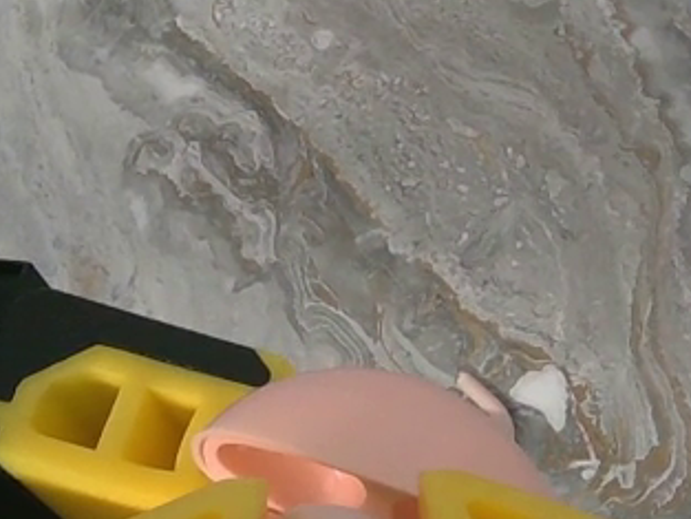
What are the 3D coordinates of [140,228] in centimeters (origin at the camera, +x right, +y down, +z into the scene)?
(-9.5, -1.5, 39.7)

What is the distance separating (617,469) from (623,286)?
6.1cm

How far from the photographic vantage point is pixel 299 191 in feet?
1.20

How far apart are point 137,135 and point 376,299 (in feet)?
0.50

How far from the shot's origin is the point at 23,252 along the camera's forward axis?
1.397 ft

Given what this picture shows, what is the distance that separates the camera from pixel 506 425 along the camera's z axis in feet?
0.99

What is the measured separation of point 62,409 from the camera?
0.12 meters

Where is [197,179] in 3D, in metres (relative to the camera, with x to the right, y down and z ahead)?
(-0.067, -0.036, 0.389)

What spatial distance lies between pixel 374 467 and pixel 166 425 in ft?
0.12

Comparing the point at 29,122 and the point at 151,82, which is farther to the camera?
the point at 29,122

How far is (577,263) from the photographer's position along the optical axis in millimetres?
308

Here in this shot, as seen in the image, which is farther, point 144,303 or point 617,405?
point 144,303

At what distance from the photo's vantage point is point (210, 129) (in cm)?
39.3

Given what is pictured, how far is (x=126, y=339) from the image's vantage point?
12.2cm

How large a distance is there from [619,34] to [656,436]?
146mm

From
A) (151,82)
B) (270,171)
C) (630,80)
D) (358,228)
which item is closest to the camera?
(630,80)

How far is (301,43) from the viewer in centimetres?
38.2

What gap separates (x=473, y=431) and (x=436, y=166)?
24.7 cm

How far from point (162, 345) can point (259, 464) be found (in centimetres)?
2.9

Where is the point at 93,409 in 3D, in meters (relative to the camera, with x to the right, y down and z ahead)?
(-0.035, 0.020, 0.120)

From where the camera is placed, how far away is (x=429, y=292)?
0.33 metres

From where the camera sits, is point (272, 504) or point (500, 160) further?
point (500, 160)

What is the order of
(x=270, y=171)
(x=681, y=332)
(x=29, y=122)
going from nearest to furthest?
(x=681, y=332)
(x=270, y=171)
(x=29, y=122)
